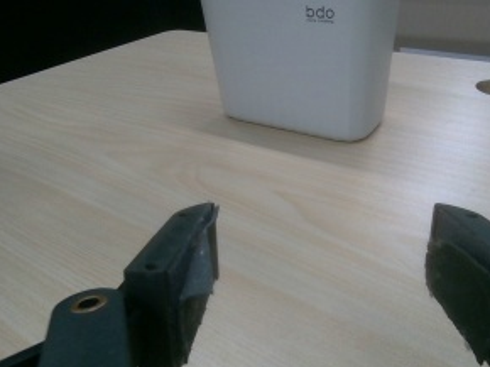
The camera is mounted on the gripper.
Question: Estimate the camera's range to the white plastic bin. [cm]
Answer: 26.4 centimeters

